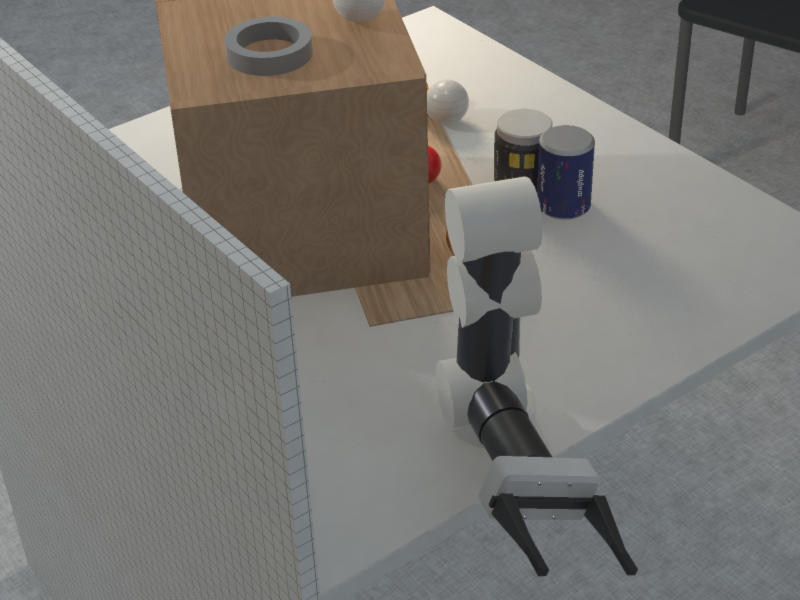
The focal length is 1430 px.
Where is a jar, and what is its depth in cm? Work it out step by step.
Location: (519, 144)
Edge pixels: (494, 141), (538, 151)
Size in pixels = sqrt((538 - 494)^2 + (151 - 141)^2) = 45 px
Physical size: about 6.3 cm
Depth = focal length * physical size / size in pixels = 1430 * 6.3 / 45 = 200.2 cm
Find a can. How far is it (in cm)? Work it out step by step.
Location: (565, 171)
Edge pixels: (563, 219), (567, 125)
Size in pixels = sqrt((567 - 563)^2 + (219 - 125)^2) = 94 px
Physical size: about 12.7 cm
Depth = focal length * physical size / size in pixels = 1430 * 12.7 / 94 = 193.2 cm
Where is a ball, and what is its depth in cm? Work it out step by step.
Location: (447, 101)
Edge pixels: (448, 79), (448, 123)
Size in pixels = 123 - 79 = 44 px
Physical size: about 6.5 cm
Depth = focal length * physical size / size in pixels = 1430 * 6.5 / 44 = 211.2 cm
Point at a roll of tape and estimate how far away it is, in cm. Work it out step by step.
Location: (273, 58)
Edge pixels: (225, 49), (311, 42)
Size in pixels = sqrt((311 - 225)^2 + (49 - 42)^2) = 86 px
Physical size: about 10.3 cm
Depth = focal length * physical size / size in pixels = 1430 * 10.3 / 86 = 171.3 cm
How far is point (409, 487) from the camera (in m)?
1.57
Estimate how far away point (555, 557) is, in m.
2.51
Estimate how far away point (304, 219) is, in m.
1.76
